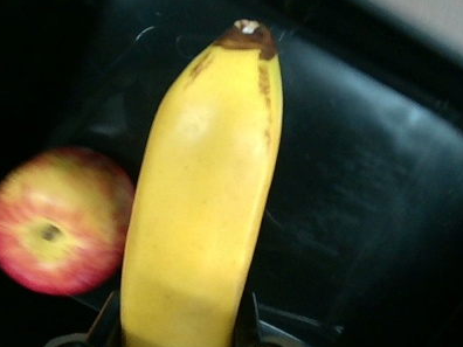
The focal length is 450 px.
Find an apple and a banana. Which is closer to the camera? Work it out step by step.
Apple: at (59, 212), depth ~ 21.2 cm
Banana: at (212, 145), depth ~ 10.8 cm
Comparison: 10.8 < 21.2
Closer: banana
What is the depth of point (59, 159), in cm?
22.5
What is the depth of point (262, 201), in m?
0.115
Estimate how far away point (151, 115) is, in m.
0.264
